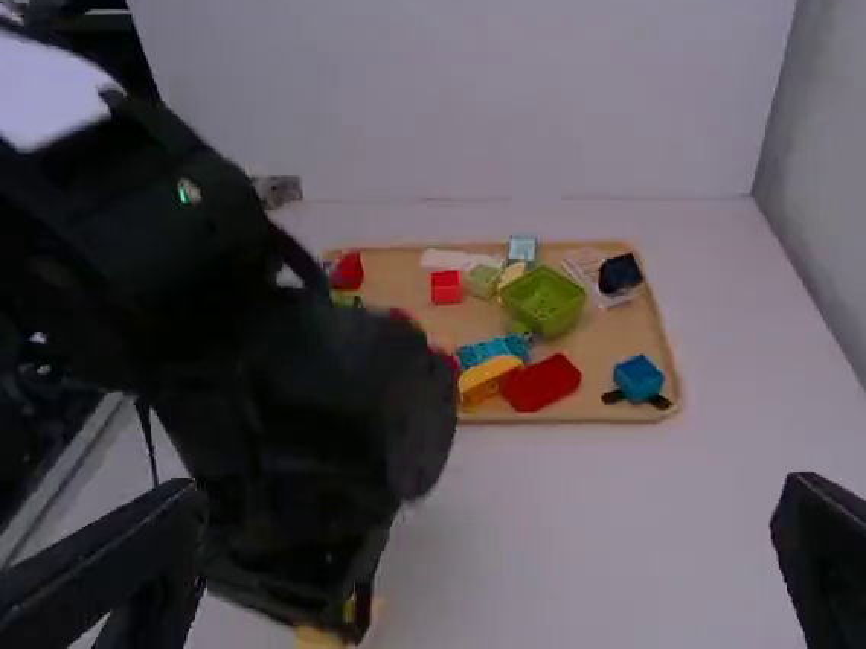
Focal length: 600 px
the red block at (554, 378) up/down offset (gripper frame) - down 23 cm
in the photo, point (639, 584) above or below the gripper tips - below
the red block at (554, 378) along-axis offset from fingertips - 37 cm
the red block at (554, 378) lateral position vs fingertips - right 5 cm
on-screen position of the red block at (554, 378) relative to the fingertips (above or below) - above
